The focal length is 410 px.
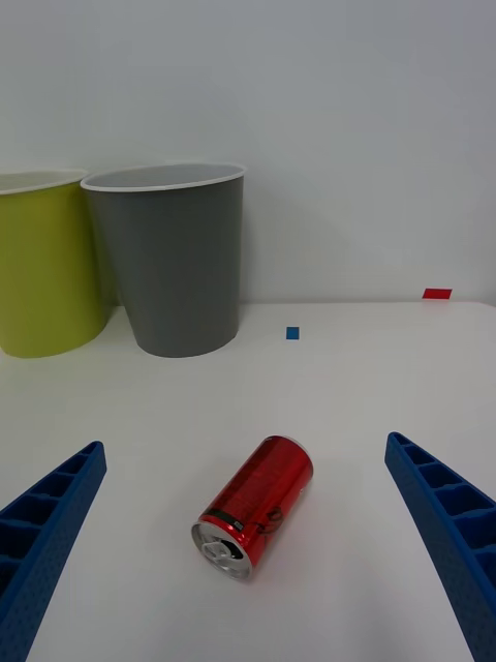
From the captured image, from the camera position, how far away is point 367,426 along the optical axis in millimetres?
427

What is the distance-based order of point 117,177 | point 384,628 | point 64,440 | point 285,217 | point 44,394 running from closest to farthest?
point 384,628
point 64,440
point 44,394
point 117,177
point 285,217

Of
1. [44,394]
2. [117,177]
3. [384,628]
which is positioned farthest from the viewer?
[117,177]

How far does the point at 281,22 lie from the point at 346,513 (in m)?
0.573

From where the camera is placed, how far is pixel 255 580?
11.54 inches

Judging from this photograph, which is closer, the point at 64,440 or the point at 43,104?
the point at 64,440

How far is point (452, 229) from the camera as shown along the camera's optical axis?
619mm

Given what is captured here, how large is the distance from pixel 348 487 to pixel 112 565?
0.205 m

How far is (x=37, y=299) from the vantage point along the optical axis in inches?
20.85

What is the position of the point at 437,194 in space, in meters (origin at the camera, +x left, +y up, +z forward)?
(-0.286, 0.205, 0.595)

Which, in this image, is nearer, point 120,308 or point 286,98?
point 286,98

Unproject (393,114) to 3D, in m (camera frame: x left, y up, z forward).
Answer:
(-0.204, 0.300, 0.548)

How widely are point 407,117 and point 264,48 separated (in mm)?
213

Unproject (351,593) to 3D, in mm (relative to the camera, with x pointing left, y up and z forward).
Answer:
(-76, -182, 282)

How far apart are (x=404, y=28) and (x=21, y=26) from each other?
1.629ft

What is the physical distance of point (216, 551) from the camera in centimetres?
29.2

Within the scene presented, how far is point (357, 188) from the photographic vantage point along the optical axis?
0.600m

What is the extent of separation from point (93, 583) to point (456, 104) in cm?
67.3

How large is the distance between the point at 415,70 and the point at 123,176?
0.413 metres

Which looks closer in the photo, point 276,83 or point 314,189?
point 276,83

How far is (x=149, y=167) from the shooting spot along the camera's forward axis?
58.5 cm

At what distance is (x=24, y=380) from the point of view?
52.7cm

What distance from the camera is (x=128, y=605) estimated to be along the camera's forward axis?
28.2cm
